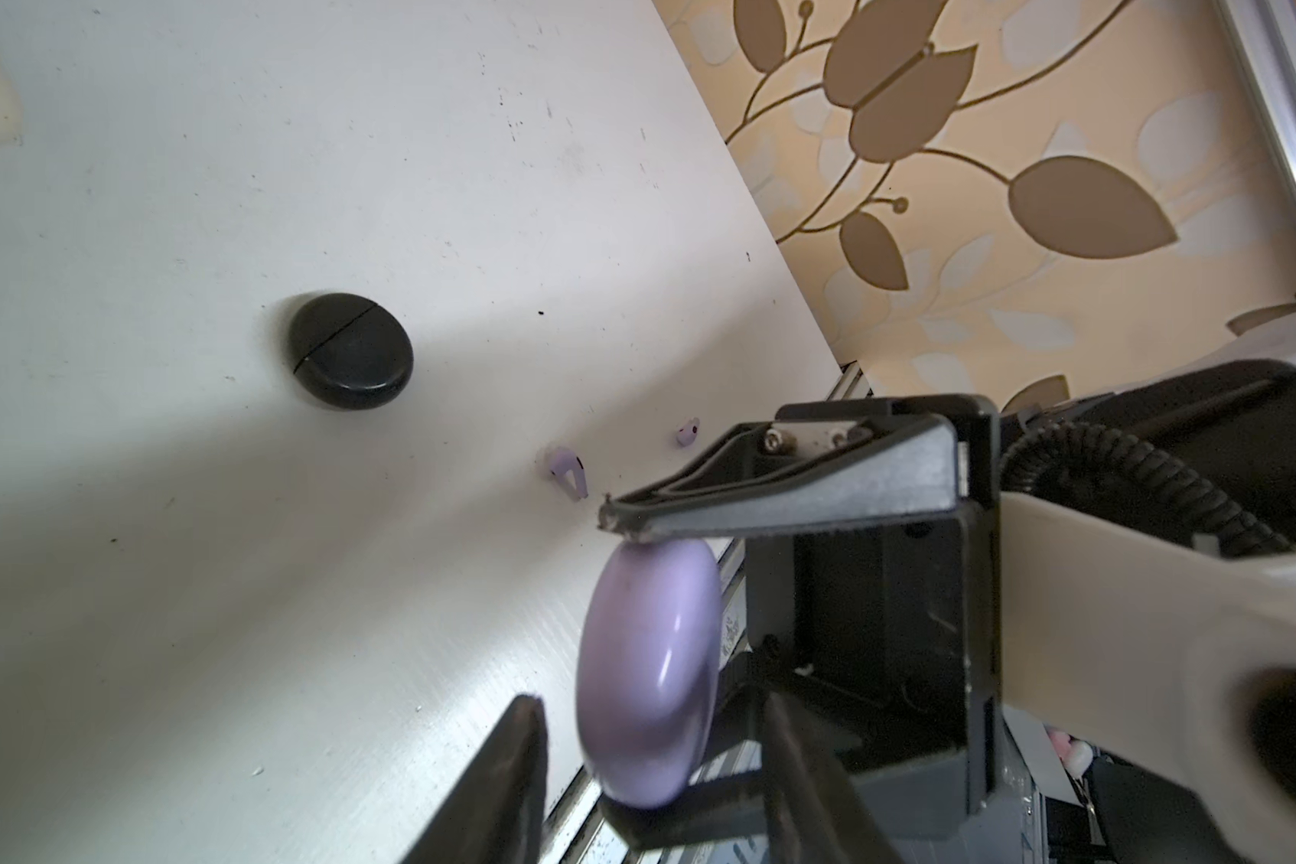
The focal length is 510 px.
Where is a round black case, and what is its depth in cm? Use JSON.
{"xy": [350, 351], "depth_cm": 21.8}
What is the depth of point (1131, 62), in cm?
47.1
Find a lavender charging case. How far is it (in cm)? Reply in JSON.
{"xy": [651, 674], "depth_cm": 8.8}
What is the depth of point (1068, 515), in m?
0.119
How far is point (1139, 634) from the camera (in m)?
0.103
